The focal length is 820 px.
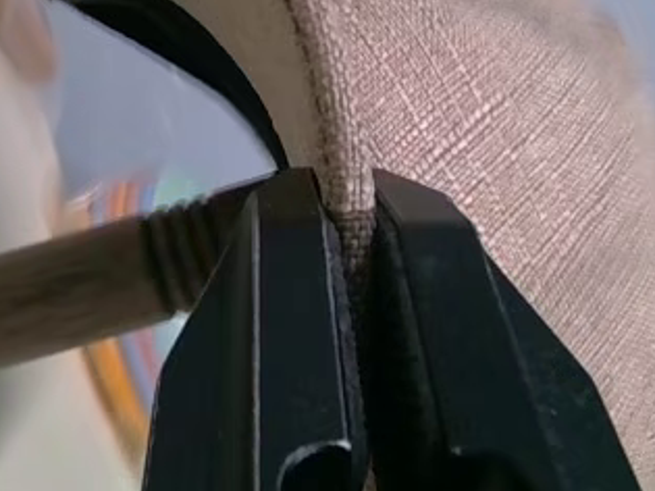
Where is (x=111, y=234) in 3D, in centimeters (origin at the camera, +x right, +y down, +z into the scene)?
(-4.8, -0.2, 18.0)

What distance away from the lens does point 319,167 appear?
0.286 feet

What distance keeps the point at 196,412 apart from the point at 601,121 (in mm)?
111

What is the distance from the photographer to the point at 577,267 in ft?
0.433

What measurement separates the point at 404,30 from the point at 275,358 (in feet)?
0.220

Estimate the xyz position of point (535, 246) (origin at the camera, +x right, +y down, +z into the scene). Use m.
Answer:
(0.030, 0.000, 0.125)

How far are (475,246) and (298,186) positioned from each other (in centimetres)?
1.8

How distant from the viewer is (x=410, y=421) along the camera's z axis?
0.068 meters

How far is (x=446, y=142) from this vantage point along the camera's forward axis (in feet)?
0.382

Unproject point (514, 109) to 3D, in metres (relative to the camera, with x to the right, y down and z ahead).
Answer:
(0.029, -0.021, 0.131)

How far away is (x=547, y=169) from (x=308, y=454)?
0.084 metres

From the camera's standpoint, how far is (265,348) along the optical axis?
0.065 metres

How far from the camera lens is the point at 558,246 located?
0.426ft

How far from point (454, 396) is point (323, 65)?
39mm

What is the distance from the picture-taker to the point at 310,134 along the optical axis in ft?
0.290

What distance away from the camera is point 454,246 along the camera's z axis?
0.257 ft

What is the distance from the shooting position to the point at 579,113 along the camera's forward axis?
0.145 meters

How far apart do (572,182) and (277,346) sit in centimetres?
8.5
